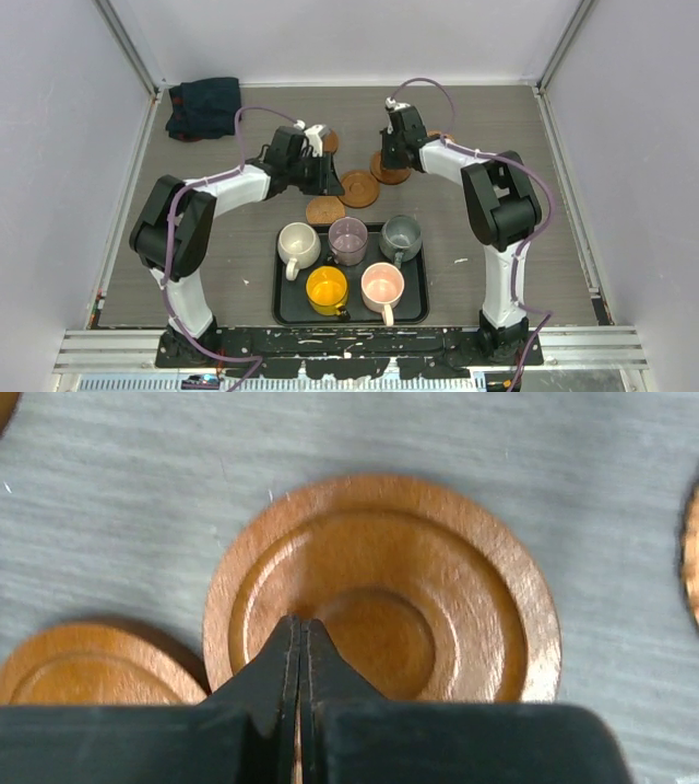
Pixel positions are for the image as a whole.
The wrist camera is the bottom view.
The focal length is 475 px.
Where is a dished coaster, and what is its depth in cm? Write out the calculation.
Location: (410, 595)
Edge pixels: (212, 577), (550, 595)
Span in pixels = √((550 - 212)² + (595 - 577)²) = 338 px
Actual span ≈ 10.0 cm
Distance = focal length · actual span / span in pixels = 475 · 10.0 / 338 = 14.1 cm
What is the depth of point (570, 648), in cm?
14.2
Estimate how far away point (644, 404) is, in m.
0.126
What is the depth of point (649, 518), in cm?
13.1
